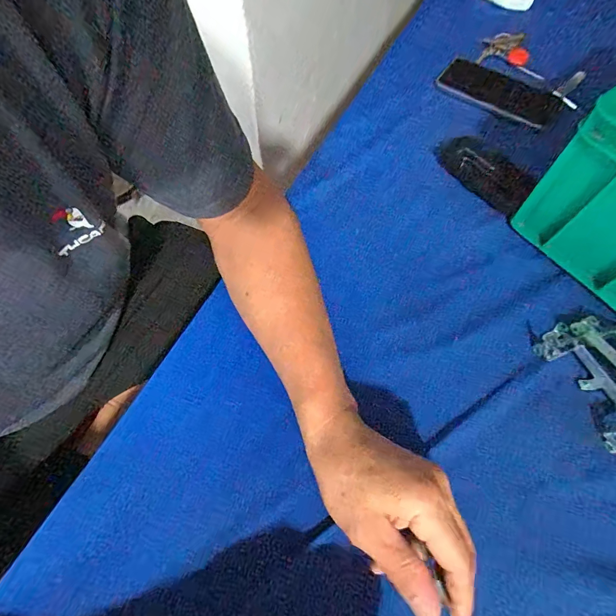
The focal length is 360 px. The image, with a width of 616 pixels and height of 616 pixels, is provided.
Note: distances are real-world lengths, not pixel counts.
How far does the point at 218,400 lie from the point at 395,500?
0.202 meters

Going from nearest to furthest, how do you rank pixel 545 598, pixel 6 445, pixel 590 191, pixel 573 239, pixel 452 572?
pixel 452 572
pixel 545 598
pixel 590 191
pixel 573 239
pixel 6 445

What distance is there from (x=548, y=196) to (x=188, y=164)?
0.337 meters

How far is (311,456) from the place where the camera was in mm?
263

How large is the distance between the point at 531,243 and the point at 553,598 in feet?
1.049

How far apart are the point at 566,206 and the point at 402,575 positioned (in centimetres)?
34.6

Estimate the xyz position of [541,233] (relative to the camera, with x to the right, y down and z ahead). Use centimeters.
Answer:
(24.7, -7.9, 38.4)

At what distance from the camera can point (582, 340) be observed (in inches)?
13.22

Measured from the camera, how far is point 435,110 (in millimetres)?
555

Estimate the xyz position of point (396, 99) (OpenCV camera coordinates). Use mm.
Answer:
(142, -335, 584)

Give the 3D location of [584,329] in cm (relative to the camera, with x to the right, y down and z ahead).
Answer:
(26.1, 2.0, 34.3)

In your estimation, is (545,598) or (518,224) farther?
(518,224)

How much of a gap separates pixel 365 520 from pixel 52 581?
0.800 feet

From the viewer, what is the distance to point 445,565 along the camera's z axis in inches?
8.59

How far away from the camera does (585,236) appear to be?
0.352 metres

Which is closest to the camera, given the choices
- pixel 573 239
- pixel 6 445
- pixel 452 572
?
pixel 452 572

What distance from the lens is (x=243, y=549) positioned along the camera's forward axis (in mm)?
289

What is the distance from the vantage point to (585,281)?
0.375 meters

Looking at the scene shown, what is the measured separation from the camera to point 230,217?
1.001 feet

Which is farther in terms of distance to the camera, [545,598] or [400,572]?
[545,598]

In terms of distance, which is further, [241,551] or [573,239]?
[573,239]

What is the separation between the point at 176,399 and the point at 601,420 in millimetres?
403

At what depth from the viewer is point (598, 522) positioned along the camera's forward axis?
0.984 feet
